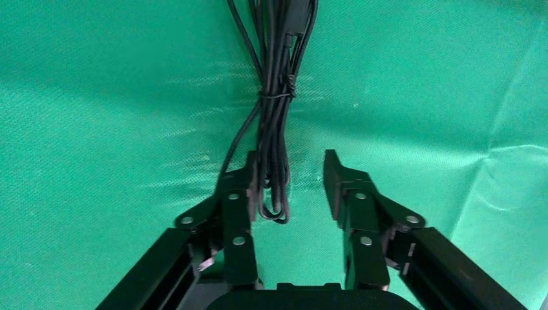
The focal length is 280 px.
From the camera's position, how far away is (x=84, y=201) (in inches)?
6.21

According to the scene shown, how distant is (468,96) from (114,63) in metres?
0.223

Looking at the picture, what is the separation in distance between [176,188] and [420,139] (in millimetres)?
167

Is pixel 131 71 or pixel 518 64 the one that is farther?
pixel 518 64

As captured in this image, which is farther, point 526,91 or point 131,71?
point 526,91

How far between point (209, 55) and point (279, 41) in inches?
1.50

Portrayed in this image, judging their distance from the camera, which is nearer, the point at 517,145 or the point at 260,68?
the point at 260,68

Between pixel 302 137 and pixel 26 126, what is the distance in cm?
14.6

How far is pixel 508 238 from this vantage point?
0.251 metres

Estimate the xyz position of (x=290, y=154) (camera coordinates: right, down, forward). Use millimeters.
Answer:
(9, -2, 180)

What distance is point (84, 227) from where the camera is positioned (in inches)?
6.38

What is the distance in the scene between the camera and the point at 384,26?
16.6 centimetres

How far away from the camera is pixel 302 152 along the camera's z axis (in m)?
0.181

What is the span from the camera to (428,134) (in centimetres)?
19.8

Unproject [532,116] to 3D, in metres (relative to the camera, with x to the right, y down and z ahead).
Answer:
(0.196, -0.032, 0.213)

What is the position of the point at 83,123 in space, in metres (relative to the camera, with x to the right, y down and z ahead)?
(-0.100, -0.018, 0.145)

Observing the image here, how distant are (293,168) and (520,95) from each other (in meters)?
0.178

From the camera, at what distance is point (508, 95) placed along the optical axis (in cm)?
20.3

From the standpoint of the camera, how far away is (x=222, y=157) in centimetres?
17.0

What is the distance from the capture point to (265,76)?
0.155 m

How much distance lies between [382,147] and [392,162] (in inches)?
0.59
